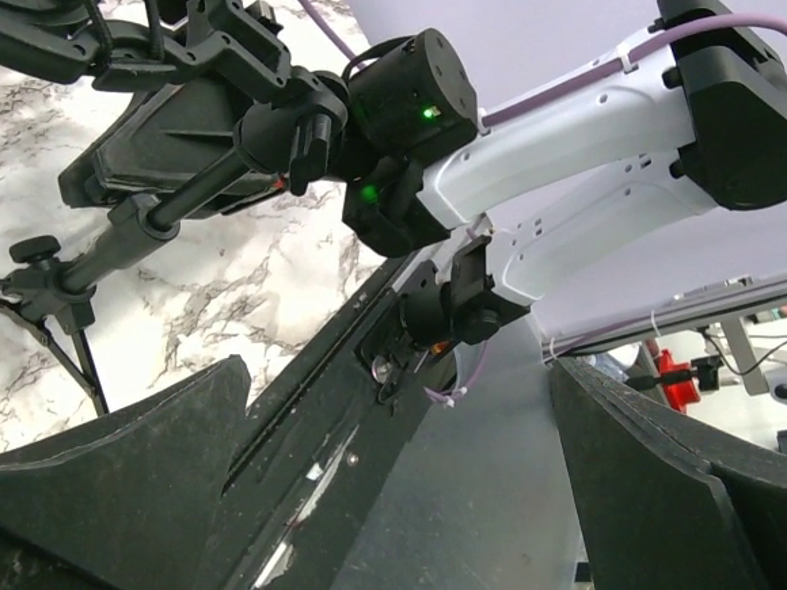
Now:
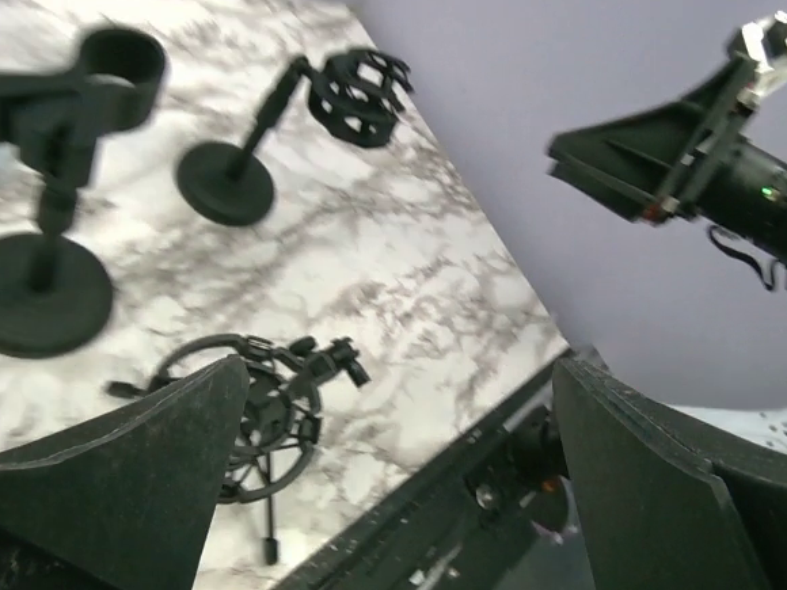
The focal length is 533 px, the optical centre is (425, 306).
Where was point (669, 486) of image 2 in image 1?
on the gripper
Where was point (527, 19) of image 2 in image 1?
out of view
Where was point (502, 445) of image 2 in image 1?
[394, 310]
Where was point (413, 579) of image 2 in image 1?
[310, 475]
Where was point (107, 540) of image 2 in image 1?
on the gripper
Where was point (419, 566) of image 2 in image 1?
[316, 458]
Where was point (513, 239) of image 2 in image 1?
hidden
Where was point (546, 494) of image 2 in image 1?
[434, 356]
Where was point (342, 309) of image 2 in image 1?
hidden
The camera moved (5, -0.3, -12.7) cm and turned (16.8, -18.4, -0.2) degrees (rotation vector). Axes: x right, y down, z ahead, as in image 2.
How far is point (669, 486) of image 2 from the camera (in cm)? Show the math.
Same point in image 1: it moves with the camera, so can't triangulate
Depth by eye: about 8.2 cm
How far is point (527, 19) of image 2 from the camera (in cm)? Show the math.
Same point in image 1: out of view, so can't triangulate
Depth by eye: about 80.9 cm
